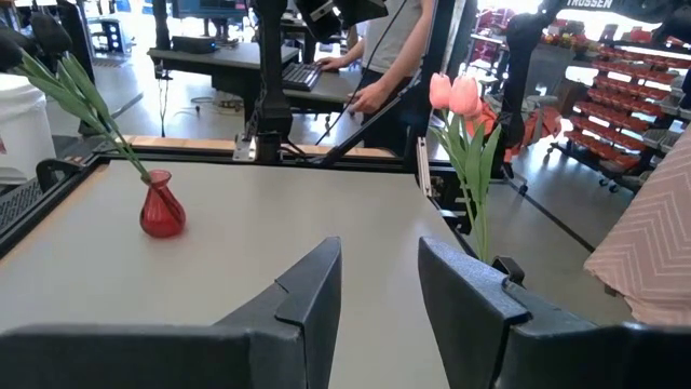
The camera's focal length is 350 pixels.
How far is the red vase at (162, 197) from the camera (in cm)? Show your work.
Physical size ≈ 10.8 cm
Edge pixels: (162, 170), (162, 237)
Size in the image = 237 − 170 = 67 px
Distance = focal length × physical size / size in the image = 350 × 10.8 / 67 = 56.4 cm
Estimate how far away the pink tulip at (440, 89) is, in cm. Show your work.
Physical size ≈ 4.4 cm
Edge pixels: (440, 75), (440, 108)
Size in the image = 108 − 75 = 33 px
Distance = focal length × physical size / size in the image = 350 × 4.4 / 33 = 46.7 cm
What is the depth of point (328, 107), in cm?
129.9
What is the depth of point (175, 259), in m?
0.526
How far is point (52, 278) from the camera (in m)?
0.464
